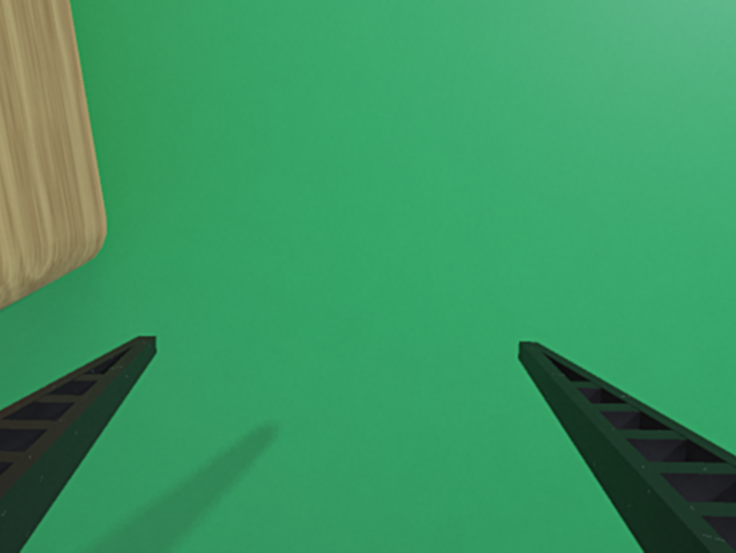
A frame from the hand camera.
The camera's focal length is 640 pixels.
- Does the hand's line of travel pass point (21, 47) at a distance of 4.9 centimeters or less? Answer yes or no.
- No.
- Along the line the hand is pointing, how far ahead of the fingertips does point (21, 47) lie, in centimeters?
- ~3.3 centimeters.
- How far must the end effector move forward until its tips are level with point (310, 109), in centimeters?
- ~6.8 centimeters.
